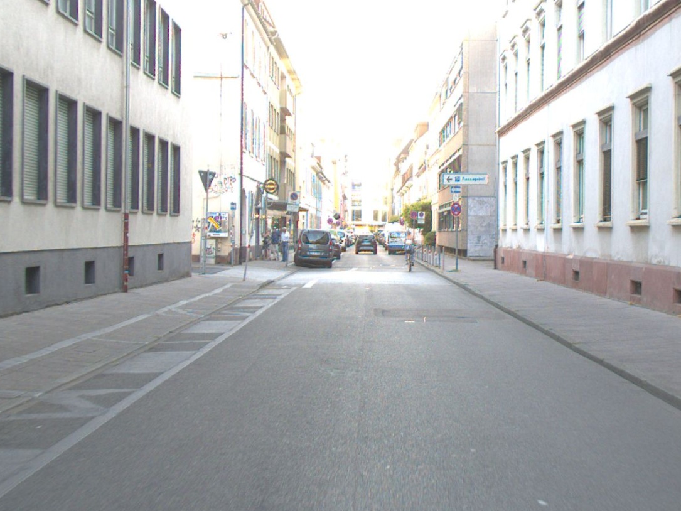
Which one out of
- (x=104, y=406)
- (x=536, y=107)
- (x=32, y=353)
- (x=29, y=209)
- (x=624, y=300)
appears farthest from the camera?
(x=536, y=107)

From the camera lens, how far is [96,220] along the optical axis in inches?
869

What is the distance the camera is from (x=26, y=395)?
1044 centimetres

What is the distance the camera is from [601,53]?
24.2 m

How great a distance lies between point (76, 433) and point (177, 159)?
78.1ft

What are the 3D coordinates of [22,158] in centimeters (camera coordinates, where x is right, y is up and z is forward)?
(-533, 157, 1742)

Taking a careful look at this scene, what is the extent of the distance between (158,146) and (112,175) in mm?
4313

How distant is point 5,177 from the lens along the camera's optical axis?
17.0m

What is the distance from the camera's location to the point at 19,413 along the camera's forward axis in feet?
31.1

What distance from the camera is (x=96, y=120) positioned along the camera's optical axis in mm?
22378

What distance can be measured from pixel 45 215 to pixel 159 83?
33.5 ft

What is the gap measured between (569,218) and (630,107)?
7.18 metres

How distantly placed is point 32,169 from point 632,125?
12344mm

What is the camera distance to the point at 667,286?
18.9m

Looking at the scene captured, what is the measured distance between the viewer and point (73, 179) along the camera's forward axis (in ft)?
67.5

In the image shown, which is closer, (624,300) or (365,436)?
(365,436)

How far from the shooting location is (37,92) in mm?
18580

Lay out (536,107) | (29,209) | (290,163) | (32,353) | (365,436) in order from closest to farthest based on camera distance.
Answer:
1. (365,436)
2. (32,353)
3. (29,209)
4. (536,107)
5. (290,163)

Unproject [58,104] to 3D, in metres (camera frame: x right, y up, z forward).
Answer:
(-5.26, 2.69, 19.23)

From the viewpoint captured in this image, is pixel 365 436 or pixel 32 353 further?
pixel 32 353

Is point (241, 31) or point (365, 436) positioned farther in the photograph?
point (241, 31)

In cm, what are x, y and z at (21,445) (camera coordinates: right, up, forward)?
(-241, -137, 789)

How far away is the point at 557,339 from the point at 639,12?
349 inches
